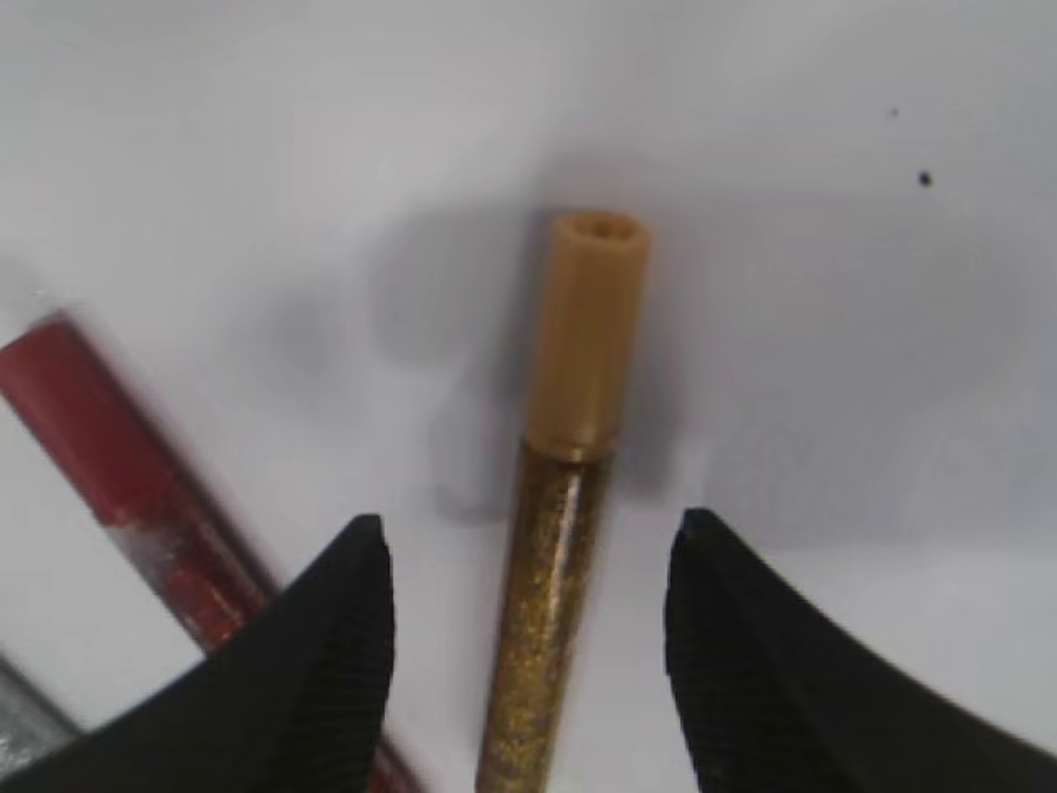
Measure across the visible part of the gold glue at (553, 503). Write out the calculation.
Actual span ≈ 1.3 cm
Edges: (515, 497), (603, 511)
Apparent span = √((603 − 515)² + (511 − 497)²) = 89 px
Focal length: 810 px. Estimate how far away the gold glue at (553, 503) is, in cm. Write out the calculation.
Distance from the camera = focal length × actual span / apparent span = 810 × 1.3 / 89 = 11.8 cm
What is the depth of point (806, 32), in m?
0.095
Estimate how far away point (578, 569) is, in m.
0.126
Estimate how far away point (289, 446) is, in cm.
13.8
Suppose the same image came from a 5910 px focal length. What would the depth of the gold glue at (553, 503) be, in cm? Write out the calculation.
Distance from the camera = focal length × actual span / apparent span = 5910 × 1.3 / 89 = 86.3 cm
